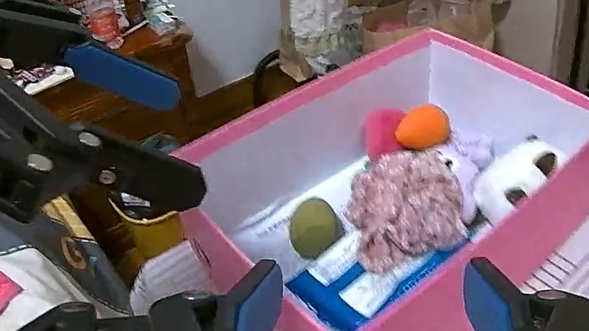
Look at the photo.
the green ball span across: 4.3 centimetres.
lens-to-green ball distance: 43.3 centimetres.
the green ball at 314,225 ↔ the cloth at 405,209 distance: 8.3 centimetres.
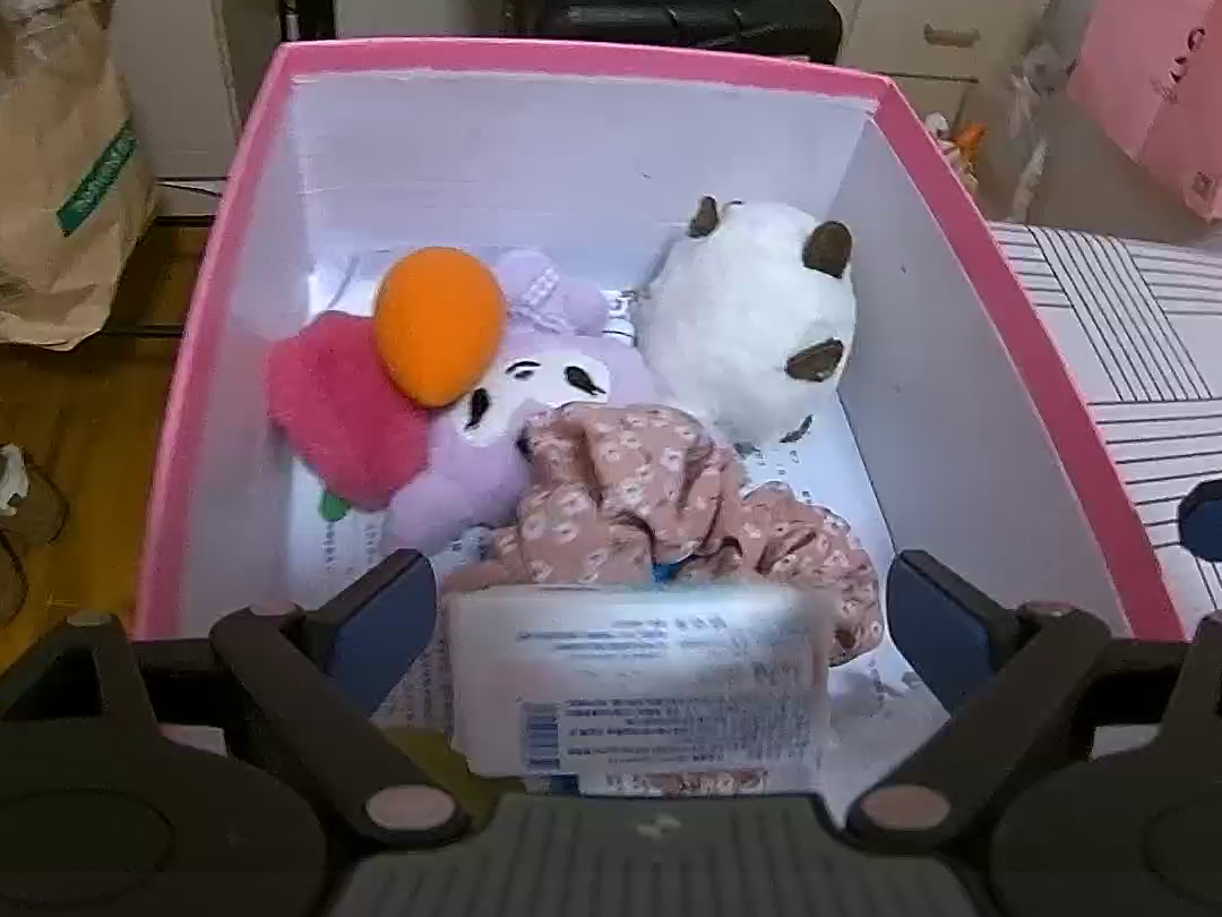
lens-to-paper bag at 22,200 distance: 70.6 centimetres.
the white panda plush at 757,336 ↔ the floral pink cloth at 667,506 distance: 7.5 centimetres.
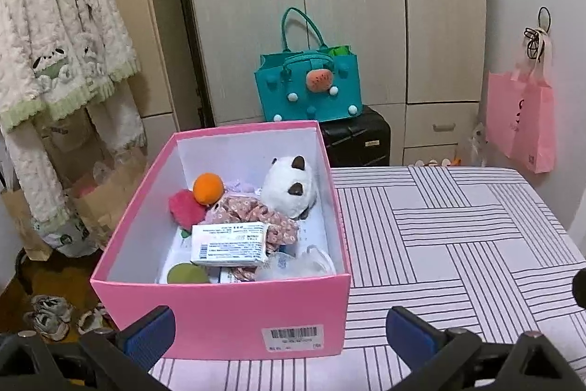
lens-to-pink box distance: 26.6 centimetres.
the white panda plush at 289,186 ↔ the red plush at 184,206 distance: 13.5 centimetres.
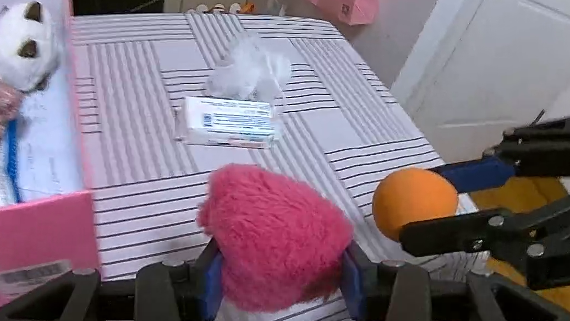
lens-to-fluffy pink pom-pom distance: 13.0 centimetres.
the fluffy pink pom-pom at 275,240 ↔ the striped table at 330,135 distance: 29.1 centimetres.
